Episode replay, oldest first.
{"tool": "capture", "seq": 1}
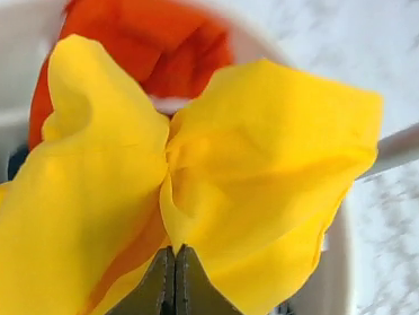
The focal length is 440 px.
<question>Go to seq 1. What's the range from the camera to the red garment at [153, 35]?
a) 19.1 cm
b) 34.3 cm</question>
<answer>b</answer>
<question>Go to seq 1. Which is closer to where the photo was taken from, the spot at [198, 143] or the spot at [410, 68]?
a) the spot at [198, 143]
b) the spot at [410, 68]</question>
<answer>a</answer>
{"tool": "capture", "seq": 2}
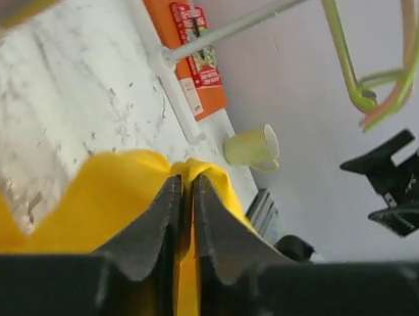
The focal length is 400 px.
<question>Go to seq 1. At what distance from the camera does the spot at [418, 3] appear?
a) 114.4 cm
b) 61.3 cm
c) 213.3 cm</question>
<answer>b</answer>
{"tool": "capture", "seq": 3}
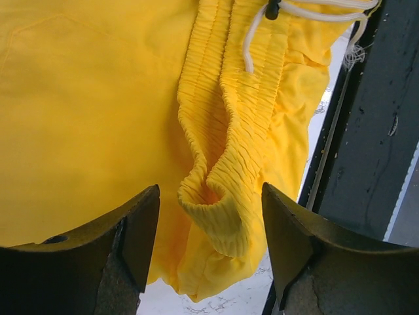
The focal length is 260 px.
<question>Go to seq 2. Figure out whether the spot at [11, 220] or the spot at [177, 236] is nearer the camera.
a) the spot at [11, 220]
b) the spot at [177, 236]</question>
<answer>b</answer>
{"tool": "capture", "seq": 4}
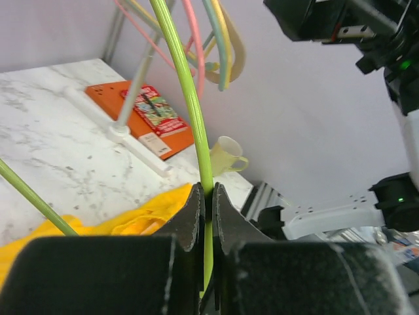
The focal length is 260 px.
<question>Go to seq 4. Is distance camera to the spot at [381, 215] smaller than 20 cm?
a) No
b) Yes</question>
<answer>a</answer>
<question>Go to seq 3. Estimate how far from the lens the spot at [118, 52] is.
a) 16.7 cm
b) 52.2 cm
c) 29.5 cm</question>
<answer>a</answer>
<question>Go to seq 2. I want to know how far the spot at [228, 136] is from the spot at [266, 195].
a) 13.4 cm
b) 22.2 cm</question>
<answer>b</answer>
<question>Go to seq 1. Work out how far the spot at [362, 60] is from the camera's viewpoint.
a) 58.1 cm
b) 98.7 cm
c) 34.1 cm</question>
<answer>a</answer>
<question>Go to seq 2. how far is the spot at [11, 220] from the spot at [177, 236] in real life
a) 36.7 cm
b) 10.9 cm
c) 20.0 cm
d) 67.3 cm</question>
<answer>a</answer>
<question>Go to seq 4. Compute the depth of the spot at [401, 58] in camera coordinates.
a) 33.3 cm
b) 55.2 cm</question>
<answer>a</answer>
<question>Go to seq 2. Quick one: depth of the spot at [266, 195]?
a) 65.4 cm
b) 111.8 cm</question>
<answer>b</answer>
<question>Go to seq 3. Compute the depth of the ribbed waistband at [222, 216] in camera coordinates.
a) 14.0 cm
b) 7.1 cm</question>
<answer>a</answer>
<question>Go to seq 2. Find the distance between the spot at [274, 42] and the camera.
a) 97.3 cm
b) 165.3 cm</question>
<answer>a</answer>
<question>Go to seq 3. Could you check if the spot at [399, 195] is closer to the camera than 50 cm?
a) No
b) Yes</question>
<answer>b</answer>
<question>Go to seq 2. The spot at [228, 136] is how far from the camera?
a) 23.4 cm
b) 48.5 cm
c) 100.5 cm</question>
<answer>c</answer>
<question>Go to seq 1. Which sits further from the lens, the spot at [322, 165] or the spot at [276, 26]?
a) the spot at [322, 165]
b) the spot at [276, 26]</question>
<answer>b</answer>
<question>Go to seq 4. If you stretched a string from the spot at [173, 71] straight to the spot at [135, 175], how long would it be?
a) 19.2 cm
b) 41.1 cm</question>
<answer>b</answer>
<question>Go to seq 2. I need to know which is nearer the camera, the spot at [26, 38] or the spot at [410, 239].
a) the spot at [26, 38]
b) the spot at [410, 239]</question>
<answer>a</answer>
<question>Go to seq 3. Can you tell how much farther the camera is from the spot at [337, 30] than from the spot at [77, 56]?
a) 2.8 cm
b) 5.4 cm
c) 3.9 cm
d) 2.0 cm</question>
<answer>b</answer>
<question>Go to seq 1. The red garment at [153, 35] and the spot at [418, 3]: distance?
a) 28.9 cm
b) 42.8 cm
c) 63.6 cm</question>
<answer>b</answer>
